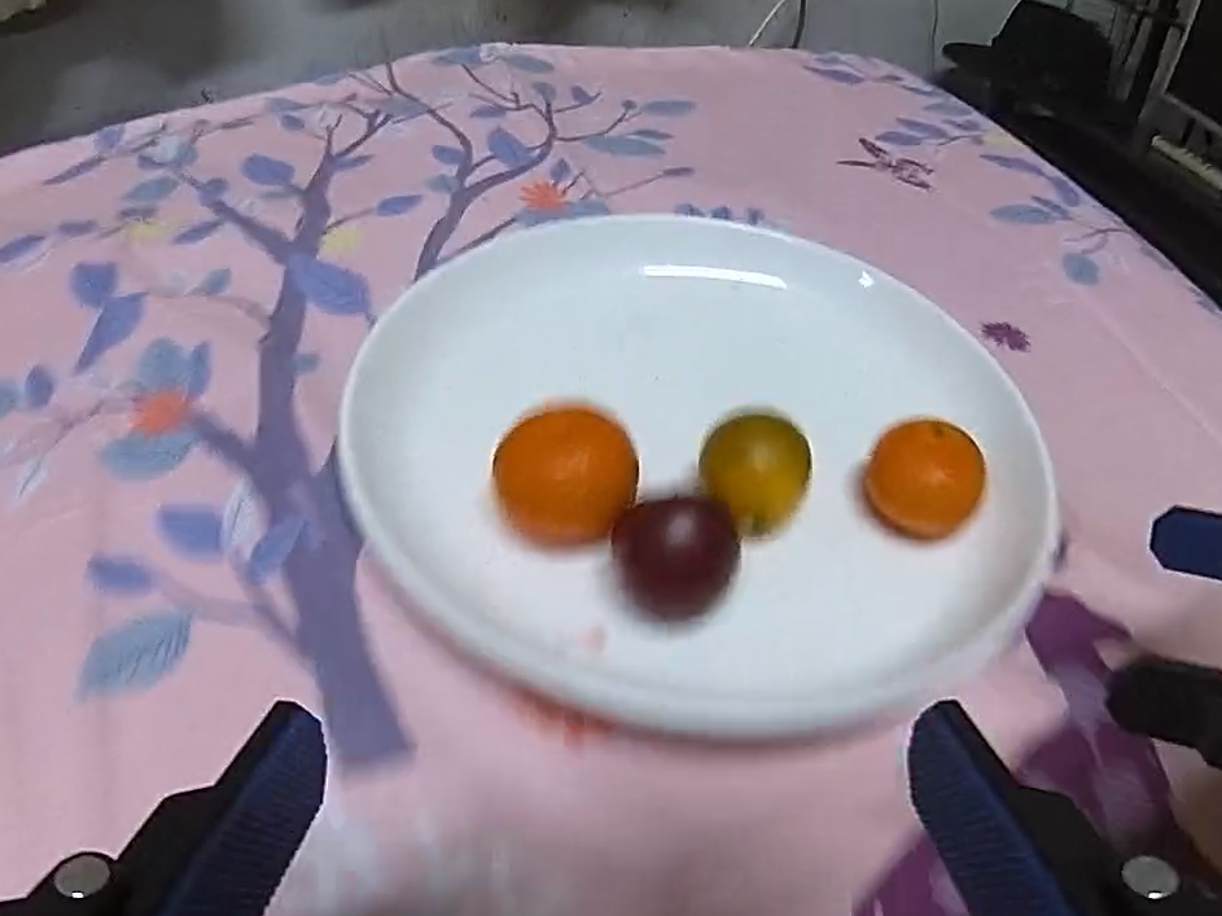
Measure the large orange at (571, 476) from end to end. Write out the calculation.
Physical size ≈ 4.4 cm
Edge pixels: (493, 476), (638, 476)
Size in pixels = 638 − 493 = 145 px
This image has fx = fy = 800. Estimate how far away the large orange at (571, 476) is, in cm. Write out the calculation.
Distance = focal length × physical size / size in pixels = 800 × 4.4 / 145 = 24.3 cm
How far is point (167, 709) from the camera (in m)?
0.21
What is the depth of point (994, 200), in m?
0.47
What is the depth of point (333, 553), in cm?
24.7
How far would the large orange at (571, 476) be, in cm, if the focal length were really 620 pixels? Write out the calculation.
Distance = focal length × physical size / size in pixels = 620 × 4.4 / 145 = 18.8 cm
